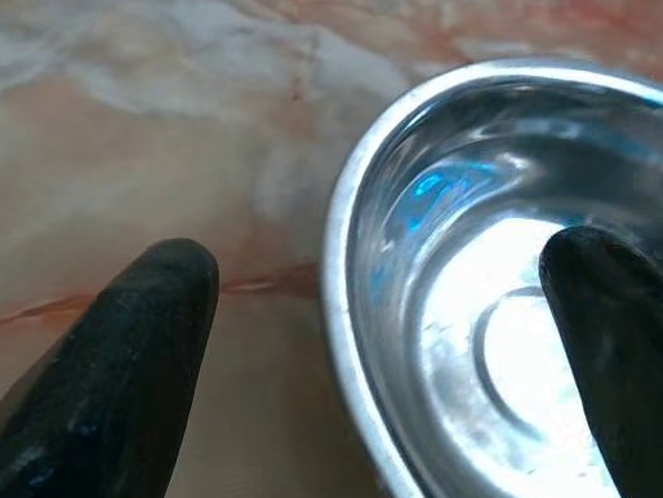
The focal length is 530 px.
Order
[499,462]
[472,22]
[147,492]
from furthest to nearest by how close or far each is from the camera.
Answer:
[472,22] > [499,462] > [147,492]

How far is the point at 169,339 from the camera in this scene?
0.242 ft

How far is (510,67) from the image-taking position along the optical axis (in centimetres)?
13.6

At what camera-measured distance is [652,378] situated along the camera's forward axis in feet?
0.227

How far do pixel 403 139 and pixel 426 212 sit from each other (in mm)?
28

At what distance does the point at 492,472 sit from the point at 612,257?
77 millimetres

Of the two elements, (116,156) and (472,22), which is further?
(472,22)

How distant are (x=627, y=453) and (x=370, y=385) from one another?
0.039m

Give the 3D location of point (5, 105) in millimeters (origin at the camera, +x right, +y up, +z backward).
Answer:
(-106, 47, -172)

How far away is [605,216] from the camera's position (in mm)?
162

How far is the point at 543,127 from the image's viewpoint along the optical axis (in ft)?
0.486

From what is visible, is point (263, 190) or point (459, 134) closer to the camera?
point (459, 134)

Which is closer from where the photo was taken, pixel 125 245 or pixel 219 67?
pixel 125 245

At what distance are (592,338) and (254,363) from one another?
0.083m

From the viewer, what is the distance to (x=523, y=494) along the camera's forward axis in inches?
5.23

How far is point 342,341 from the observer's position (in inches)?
3.53

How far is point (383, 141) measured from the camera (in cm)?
12.6

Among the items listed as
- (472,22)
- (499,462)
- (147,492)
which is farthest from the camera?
(472,22)

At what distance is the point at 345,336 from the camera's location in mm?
90

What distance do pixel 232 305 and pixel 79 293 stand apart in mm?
40

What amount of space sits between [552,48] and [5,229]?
231 mm

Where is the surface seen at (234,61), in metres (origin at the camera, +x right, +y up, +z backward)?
(-0.037, 0.071, -0.199)

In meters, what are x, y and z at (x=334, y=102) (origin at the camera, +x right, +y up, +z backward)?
(0.001, 0.055, -0.195)
